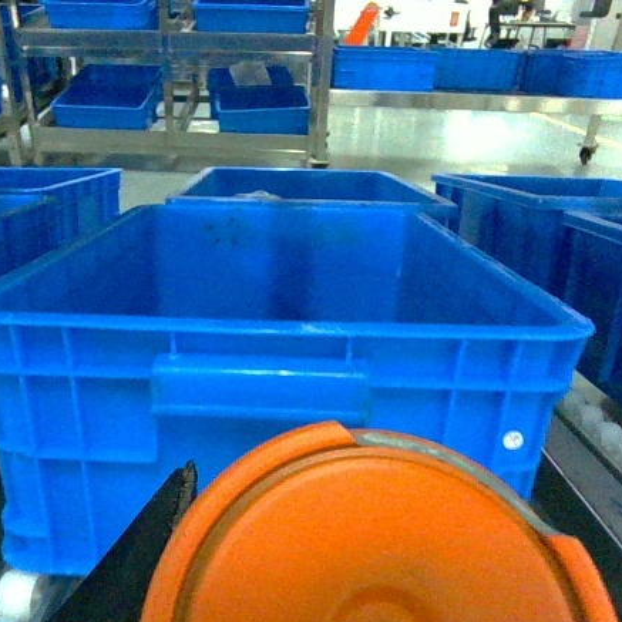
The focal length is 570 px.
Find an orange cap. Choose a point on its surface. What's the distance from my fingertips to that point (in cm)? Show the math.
Where the fingertips would meet: pixel (304, 484), depth ≈ 10.1 cm
Orange cap: pixel (379, 571), depth ≈ 6.4 cm
Forward = object depth − fingertip depth = 6.4 − 10.1 = -3.7 cm
Right of the fingertips ≈ 0.5 cm
Down from the fingertips ≈ 0.1 cm
Total distance = √(forward² + right² + down²) = √((-3.7)² + 0.5² + 0.1²) = 3.7 cm
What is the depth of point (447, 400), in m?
0.288
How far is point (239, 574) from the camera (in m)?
0.067
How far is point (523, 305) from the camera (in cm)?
33.0
